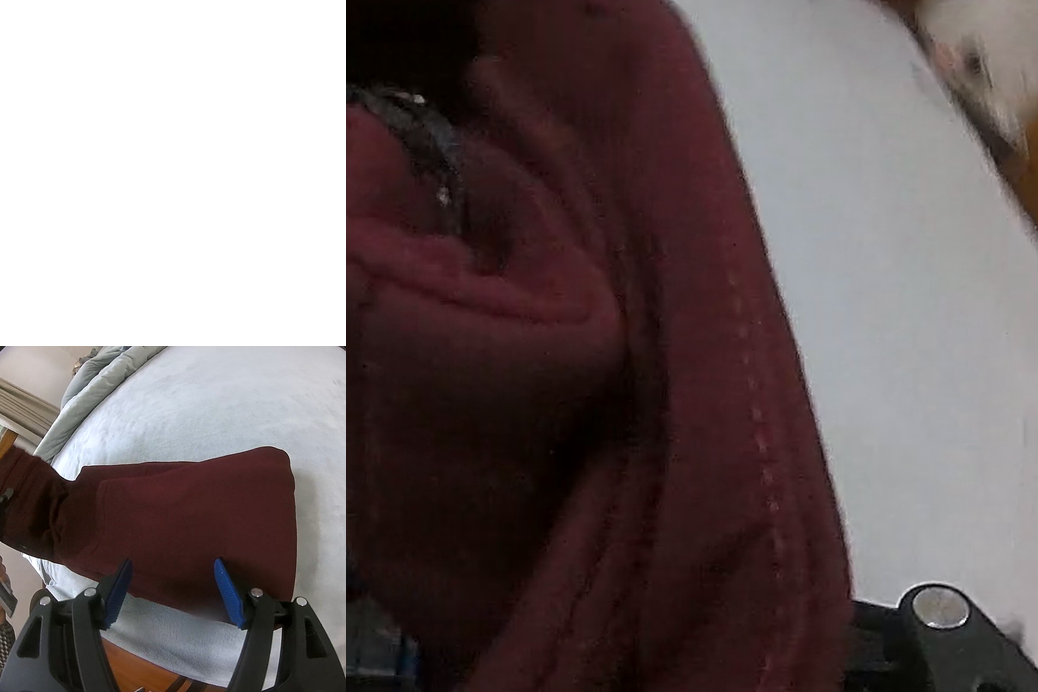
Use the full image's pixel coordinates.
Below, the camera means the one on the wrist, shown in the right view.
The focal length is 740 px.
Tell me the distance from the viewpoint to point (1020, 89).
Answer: Estimated at 87.5 inches.
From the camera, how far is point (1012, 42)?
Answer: Looks like 82.0 inches.
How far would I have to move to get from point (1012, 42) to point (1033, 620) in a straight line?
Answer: That's roughly 83.2 inches.
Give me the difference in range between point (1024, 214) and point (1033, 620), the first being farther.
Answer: Something like 73.0 inches.
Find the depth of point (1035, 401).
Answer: I'd estimate 28.0 inches.
